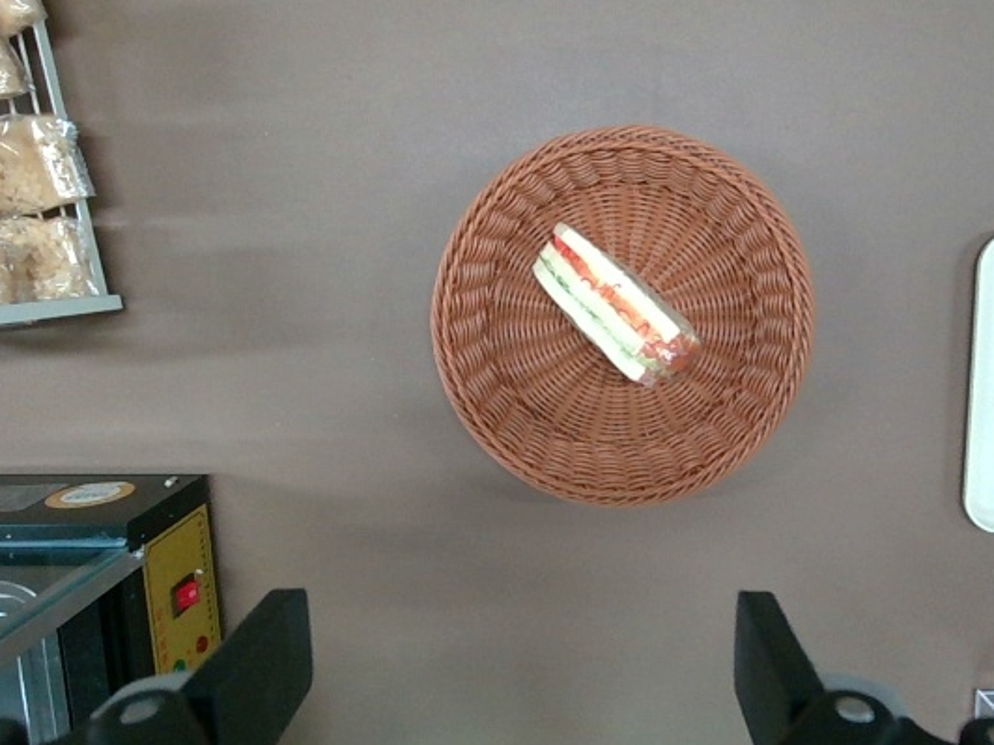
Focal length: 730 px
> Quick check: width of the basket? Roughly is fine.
29 cm
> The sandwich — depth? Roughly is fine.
51 cm
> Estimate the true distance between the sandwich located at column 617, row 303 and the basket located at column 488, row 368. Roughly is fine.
14 cm
